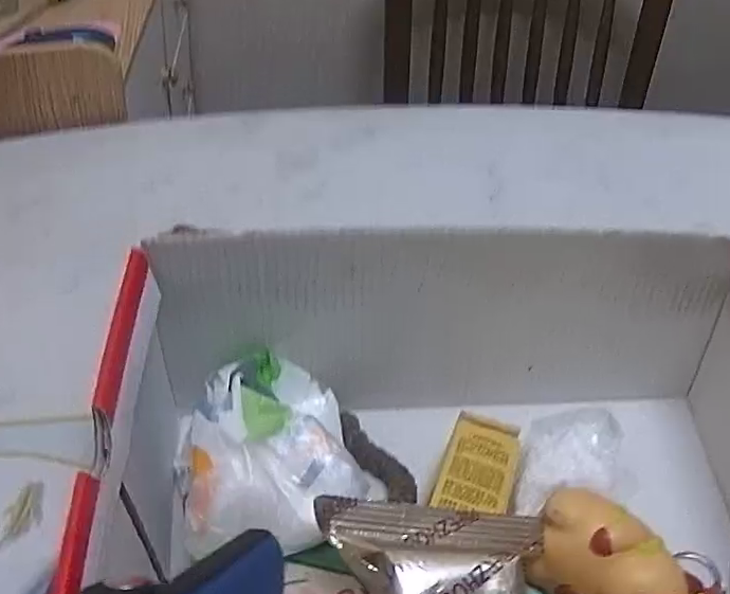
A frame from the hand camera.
Camera distance of the wooden chair located at x=530, y=18 (cm)? Answer in JSON.
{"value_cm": 115.7}
In three-dimensional space, how far apart are the red cardboard box located at x=424, y=315 and the white plastic bag located at x=266, y=452 (cm)? Answer in JSON.
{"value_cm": 11.1}
The yellow spotted toy located at x=615, y=558 is how far from the camera (cm)? Answer in JSON.
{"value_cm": 27.5}
What is the depth value of the small yellow carton located at x=477, y=473 (cm)? Answer in JSON.
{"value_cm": 31.7}
Along the viewing direction, how far away is the white plastic bag located at x=266, y=452 (cm)? Answer in JSON.
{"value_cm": 27.4}
Tell me: the spot at x=710, y=435 or the spot at x=60, y=363, which is nearer the camera? Answer in JSON.
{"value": "spot at x=710, y=435"}
quick check: the spot at x=311, y=345 or the spot at x=646, y=20 closer to cam? Answer in JSON.
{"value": "spot at x=311, y=345"}
Report the depth value at the red cardboard box located at x=424, y=315. (in cm) Answer in JSON.
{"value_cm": 35.4}
